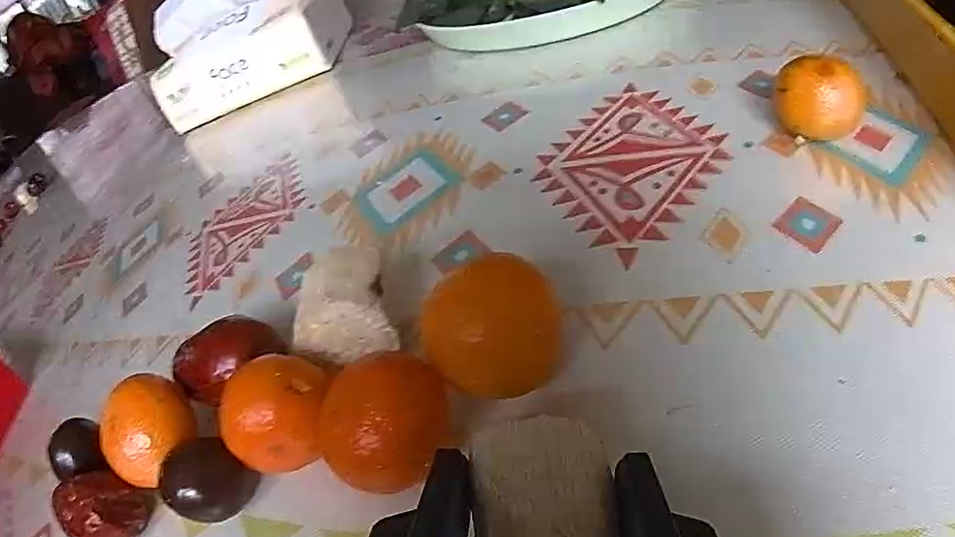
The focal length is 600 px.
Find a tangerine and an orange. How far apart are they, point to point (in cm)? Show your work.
Tangerine: pixel (386, 407), depth: about 13.0 cm
Orange: pixel (494, 319), depth: about 13.5 cm
Difference across the image: about 3.1 cm
Depth difference = 13.5 - 13.0 = 0.5 cm
Distance = sqrt(difference across the image^2 + depth difference^2) = sqrt(3.1^2 + 0.5^2) = 3.1 cm
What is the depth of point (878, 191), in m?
0.170
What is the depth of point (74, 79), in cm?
261.1
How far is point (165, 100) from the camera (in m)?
0.359
